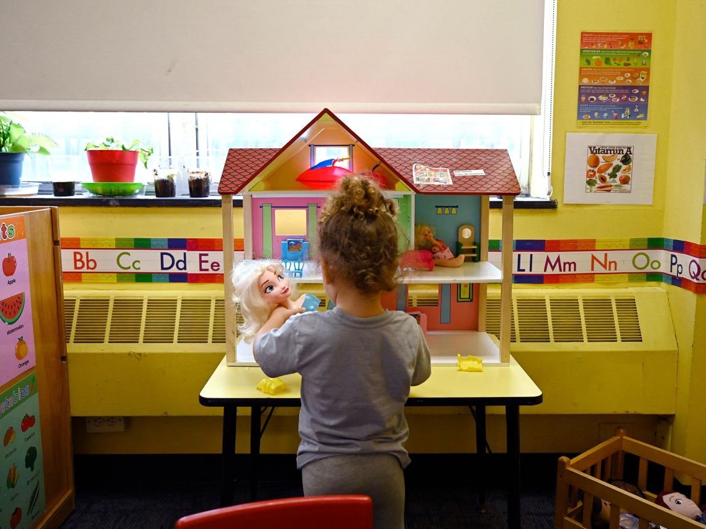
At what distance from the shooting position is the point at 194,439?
109 inches

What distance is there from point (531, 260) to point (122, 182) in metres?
1.74

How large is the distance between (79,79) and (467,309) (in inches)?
70.8

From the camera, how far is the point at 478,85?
260cm

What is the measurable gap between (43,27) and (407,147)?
1.52 m

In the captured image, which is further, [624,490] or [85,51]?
[85,51]

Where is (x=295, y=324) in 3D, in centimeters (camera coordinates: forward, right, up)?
(144, -13, -13)

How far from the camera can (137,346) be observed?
8.64ft

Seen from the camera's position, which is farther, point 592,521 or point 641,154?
point 641,154

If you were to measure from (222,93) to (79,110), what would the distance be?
1.89 feet

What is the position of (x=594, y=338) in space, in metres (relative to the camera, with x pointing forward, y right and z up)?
(2.66, 1.00, -0.31)

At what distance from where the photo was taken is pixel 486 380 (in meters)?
2.00

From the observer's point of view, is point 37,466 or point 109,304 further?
point 109,304

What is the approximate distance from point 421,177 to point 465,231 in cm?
37

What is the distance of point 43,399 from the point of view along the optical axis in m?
2.29

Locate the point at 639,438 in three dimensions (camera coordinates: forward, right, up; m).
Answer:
(2.76, 1.23, -0.75)

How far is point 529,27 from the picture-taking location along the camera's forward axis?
2.57 metres

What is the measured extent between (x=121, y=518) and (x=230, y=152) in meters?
1.44

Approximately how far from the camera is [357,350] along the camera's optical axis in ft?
4.60

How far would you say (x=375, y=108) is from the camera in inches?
103

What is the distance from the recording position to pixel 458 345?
7.65ft
